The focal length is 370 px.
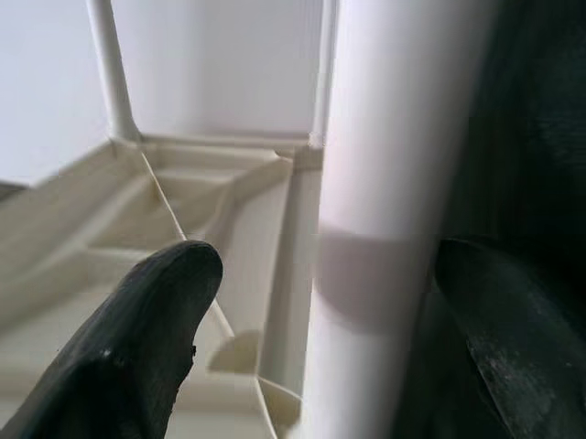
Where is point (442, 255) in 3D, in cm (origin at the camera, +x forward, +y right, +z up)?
(9.2, 3.7, -1.0)

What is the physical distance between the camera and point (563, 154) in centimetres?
8.0

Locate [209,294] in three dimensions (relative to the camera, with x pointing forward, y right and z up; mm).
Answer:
(95, -22, -20)

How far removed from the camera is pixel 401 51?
7.0 cm

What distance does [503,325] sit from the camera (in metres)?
0.070

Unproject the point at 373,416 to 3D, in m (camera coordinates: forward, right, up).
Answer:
(0.106, 0.023, -0.058)

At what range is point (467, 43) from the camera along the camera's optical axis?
0.070 metres

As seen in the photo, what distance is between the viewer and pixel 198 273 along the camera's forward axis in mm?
87

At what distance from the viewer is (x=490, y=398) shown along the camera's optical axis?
8.7 centimetres

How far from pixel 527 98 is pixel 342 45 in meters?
0.043

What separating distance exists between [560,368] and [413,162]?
4.4 centimetres

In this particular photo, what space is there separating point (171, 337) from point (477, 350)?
64mm

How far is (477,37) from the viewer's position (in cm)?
7.0

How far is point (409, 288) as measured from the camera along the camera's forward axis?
0.301ft

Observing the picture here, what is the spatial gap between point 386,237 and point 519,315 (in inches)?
1.18

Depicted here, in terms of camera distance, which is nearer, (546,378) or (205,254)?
(546,378)

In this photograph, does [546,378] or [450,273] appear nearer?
[546,378]

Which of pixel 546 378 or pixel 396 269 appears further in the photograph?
pixel 396 269

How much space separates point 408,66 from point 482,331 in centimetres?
5.6

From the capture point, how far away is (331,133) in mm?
85

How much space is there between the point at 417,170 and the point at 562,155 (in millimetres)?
32
